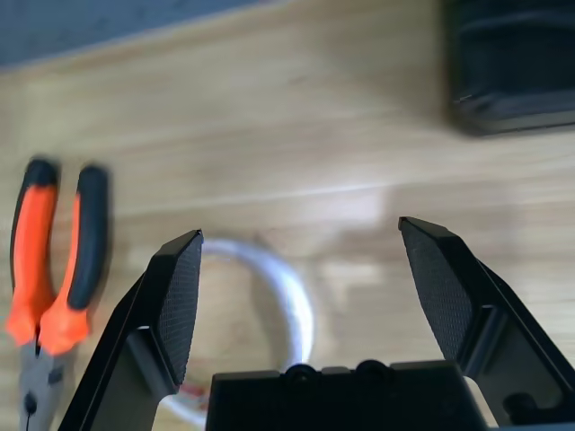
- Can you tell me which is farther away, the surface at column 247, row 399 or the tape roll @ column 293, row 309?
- The tape roll @ column 293, row 309.
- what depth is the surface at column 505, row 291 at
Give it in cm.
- 8 cm.
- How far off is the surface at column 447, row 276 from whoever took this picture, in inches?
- 4 in.
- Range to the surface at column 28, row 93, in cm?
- 23 cm.
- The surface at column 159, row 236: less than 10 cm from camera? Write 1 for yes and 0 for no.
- 0
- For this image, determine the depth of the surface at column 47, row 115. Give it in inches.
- 9 in.
